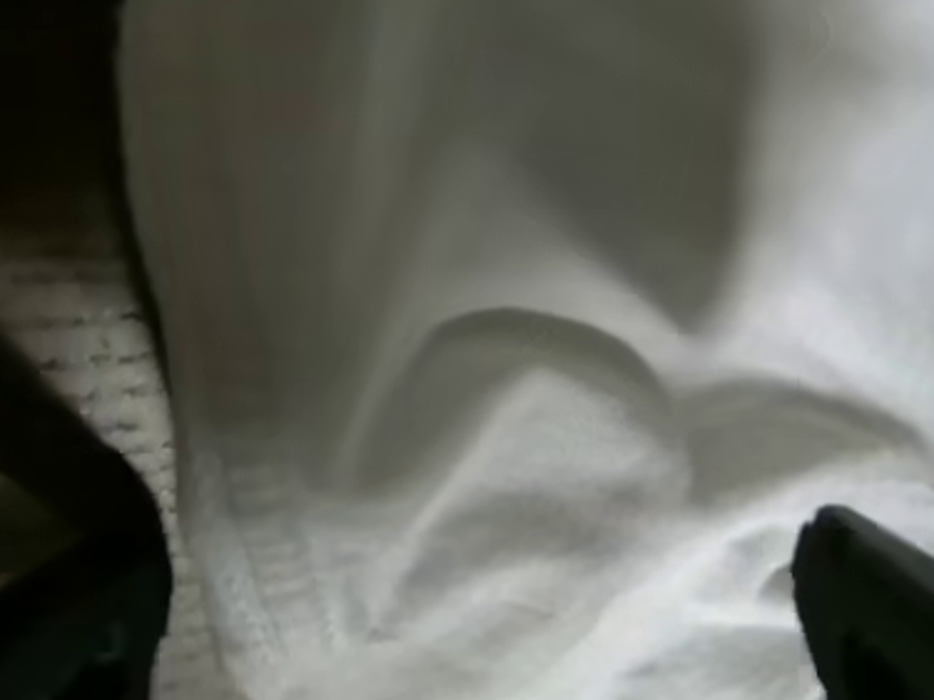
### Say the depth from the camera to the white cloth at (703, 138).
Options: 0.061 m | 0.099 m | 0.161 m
0.099 m

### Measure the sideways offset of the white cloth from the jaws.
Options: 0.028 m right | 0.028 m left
0.028 m right

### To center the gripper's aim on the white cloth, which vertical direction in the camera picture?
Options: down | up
up

